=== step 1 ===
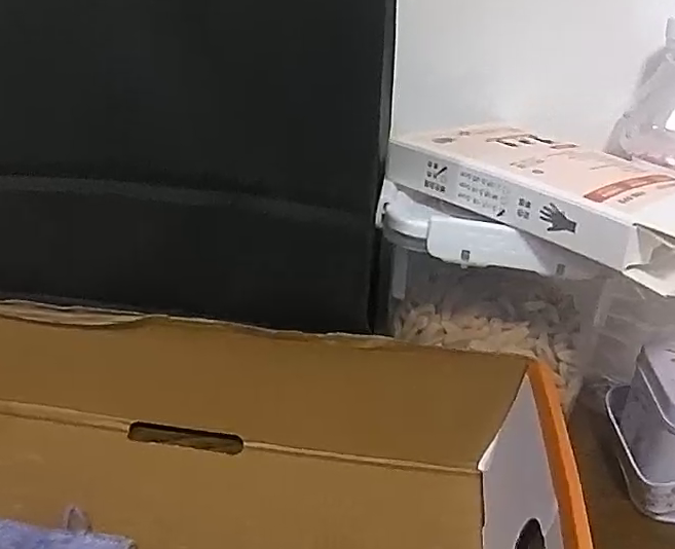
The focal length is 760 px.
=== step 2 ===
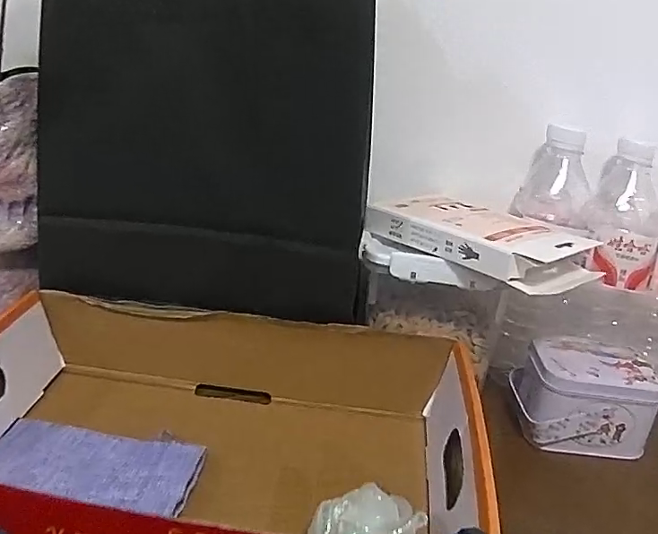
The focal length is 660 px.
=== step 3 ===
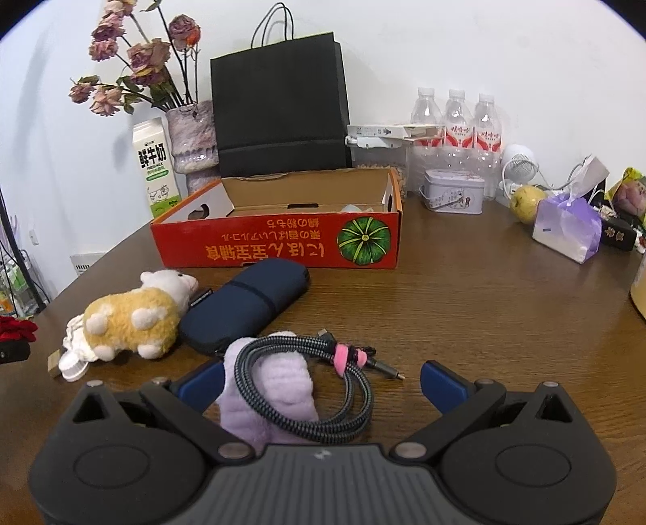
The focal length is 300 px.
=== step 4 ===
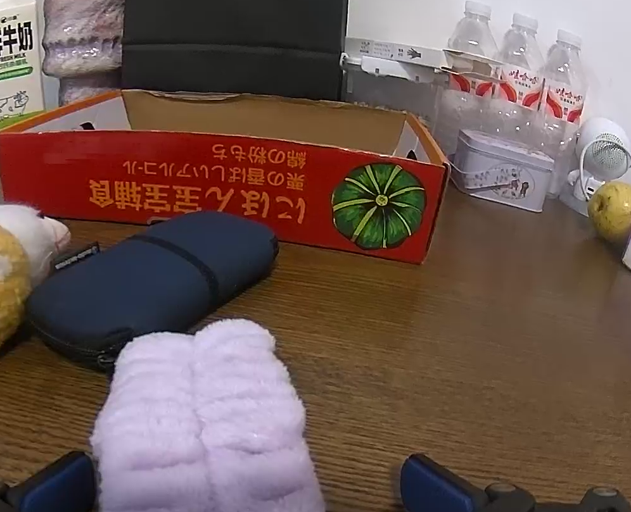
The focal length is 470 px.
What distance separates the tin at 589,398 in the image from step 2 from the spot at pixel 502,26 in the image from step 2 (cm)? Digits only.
29.9
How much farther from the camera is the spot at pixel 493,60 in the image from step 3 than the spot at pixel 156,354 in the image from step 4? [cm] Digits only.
25.0
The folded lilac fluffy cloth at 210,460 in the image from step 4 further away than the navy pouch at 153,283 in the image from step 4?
No
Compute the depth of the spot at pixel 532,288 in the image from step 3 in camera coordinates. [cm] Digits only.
28.5
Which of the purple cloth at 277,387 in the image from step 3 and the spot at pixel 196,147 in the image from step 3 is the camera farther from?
spot at pixel 196,147 in the image from step 3
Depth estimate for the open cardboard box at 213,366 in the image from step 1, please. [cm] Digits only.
35.3
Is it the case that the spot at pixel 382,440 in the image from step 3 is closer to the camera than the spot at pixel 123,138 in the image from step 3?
Yes
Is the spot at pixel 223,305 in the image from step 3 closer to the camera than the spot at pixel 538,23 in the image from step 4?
Yes
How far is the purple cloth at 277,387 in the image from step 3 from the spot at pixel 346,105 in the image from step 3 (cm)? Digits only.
52.1
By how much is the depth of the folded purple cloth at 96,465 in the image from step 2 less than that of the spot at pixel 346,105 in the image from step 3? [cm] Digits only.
9.8
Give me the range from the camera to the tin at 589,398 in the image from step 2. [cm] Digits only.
45.6
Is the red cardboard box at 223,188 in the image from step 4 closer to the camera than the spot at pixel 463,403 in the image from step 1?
Yes
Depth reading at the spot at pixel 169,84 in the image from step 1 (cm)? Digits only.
31.8
